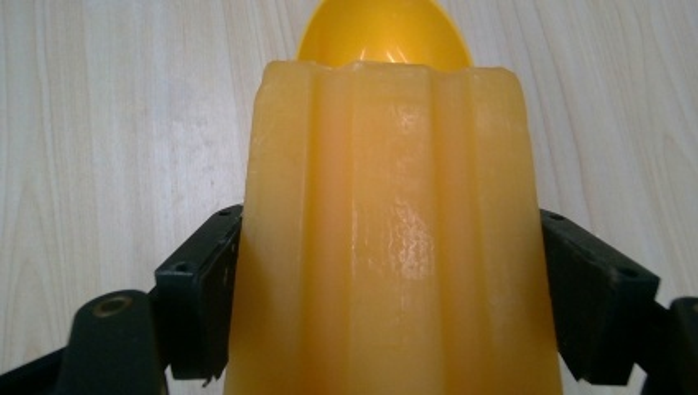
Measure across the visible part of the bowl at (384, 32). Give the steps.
Actual size ≈ 6.5 cm
Opposite edges: (306, 31), (462, 36)
Size in pixels = √((462 − 306)² + (36 − 31)²) = 156 px
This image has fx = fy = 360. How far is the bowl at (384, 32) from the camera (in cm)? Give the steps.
Distance from the camera = focal length × actual size ÷ size in pixels = 360 × 6.5 ÷ 156 = 15.0 cm
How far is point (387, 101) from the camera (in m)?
0.082
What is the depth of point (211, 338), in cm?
6.7
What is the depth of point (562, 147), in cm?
19.7
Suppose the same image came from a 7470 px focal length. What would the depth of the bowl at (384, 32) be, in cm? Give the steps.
Distance from the camera = focal length × actual size ÷ size in pixels = 7470 × 6.5 ÷ 156 = 311.2 cm
